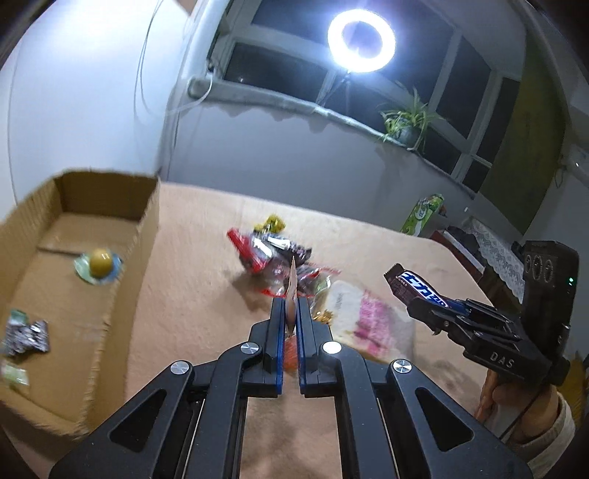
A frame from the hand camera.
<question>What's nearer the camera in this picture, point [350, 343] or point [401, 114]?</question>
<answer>point [350, 343]</answer>
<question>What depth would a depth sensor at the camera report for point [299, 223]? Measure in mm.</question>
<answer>around 364 mm</answer>
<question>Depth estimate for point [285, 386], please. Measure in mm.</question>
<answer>around 152 mm</answer>
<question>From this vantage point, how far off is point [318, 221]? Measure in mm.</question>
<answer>around 393 mm</answer>
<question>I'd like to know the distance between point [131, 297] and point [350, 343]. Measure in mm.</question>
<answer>around 176 mm</answer>
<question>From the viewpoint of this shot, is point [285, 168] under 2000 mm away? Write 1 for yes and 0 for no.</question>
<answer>1</answer>
